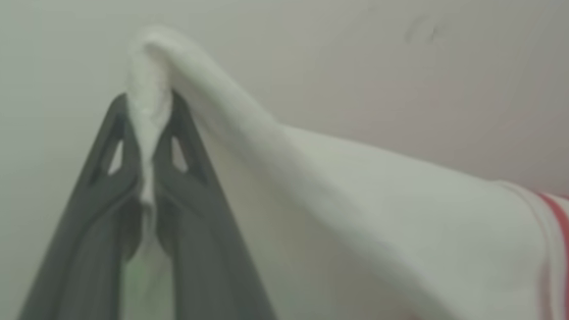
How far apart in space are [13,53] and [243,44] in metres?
0.110

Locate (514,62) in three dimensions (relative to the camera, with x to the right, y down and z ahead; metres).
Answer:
(0.109, -0.048, 0.264)

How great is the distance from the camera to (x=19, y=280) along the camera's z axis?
10.56 inches

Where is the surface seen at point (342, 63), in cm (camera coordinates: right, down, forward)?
(2.7, -4.6, 24.6)

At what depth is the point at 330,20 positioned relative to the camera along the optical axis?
0.774 ft

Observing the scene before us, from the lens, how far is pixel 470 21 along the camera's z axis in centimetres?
25.0

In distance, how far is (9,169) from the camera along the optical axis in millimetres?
238

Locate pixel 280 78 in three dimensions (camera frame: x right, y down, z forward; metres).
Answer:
(-0.002, -0.039, 0.244)

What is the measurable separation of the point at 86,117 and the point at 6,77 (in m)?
0.043

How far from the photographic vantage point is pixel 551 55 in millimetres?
266

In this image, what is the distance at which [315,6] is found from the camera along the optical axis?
23.2 centimetres

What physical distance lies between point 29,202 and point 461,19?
23.3cm

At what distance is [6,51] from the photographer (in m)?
0.210

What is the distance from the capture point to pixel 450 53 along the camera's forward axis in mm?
255

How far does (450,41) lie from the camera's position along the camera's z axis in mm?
252

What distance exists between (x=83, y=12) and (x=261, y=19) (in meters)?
0.083
